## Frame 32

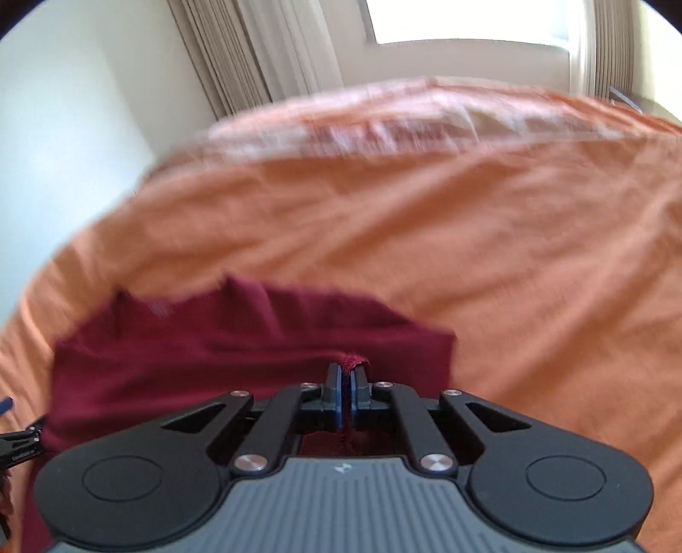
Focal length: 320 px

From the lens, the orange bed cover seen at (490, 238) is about 25.4 cm away.
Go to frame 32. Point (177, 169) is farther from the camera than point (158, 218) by 9.4 cm.
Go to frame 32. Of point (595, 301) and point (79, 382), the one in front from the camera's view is point (595, 301).
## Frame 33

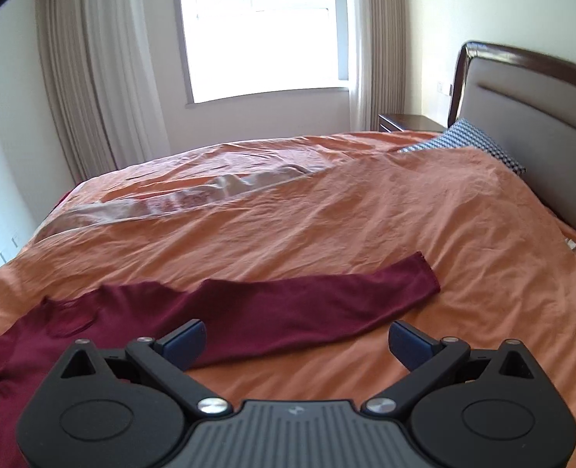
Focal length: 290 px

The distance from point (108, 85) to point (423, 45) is 266.3 cm.
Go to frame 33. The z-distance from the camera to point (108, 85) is 194.4 cm.
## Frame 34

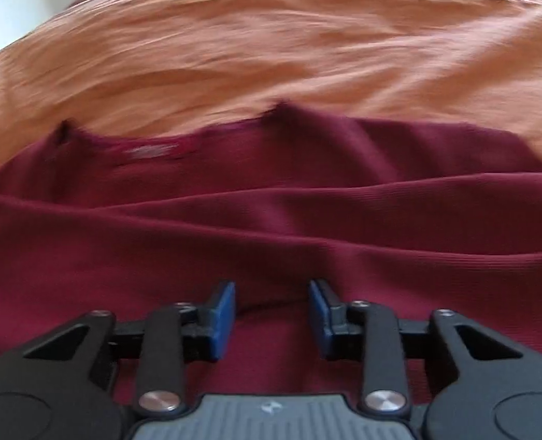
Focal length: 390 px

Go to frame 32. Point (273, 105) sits 212.6 cm from the camera.
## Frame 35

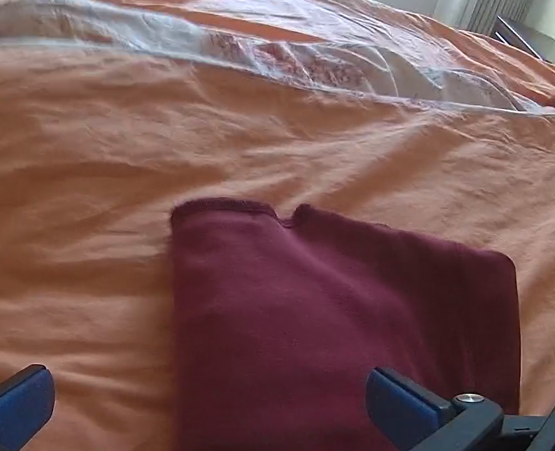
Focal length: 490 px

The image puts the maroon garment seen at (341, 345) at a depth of 27.5 cm.
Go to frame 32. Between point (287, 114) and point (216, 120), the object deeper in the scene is point (216, 120).
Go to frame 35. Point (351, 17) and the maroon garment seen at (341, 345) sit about 101.4 cm from each other.
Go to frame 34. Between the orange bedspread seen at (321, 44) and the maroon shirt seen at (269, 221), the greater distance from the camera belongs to the orange bedspread.
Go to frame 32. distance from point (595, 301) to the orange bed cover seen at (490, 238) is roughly 10.8 cm
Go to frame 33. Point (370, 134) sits 134.7 cm from the camera.
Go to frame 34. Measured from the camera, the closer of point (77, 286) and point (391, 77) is point (77, 286).
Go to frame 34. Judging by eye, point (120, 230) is 18.8 cm from the camera.
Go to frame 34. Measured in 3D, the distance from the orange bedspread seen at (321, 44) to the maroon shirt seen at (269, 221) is 17.6 cm.
